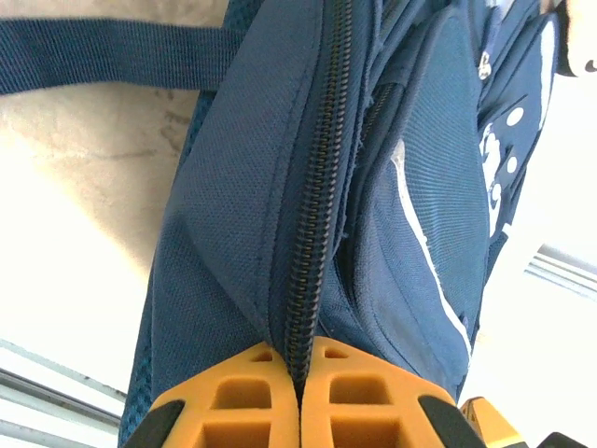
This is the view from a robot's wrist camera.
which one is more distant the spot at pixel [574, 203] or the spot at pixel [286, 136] the spot at pixel [574, 203]
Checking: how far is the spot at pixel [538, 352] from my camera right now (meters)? 0.800 m
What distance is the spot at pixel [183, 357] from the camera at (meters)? 0.098 m
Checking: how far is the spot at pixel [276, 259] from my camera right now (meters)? 0.079 m
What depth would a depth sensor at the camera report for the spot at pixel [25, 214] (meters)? 0.163 m
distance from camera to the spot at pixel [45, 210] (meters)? 0.167 m
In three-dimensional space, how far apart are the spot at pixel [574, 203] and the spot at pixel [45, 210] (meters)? 0.966 m
